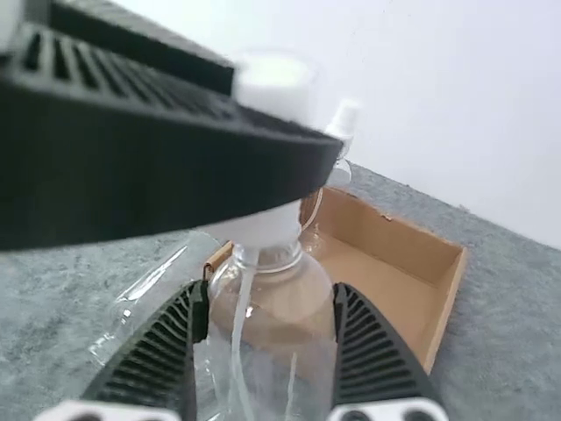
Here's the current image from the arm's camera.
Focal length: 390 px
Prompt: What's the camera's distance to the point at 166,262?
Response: 0.342 meters.

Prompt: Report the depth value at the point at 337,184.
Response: 0.338 meters.

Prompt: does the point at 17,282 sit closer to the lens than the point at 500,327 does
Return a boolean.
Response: True

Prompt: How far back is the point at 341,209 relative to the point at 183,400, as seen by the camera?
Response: 0.303 meters.

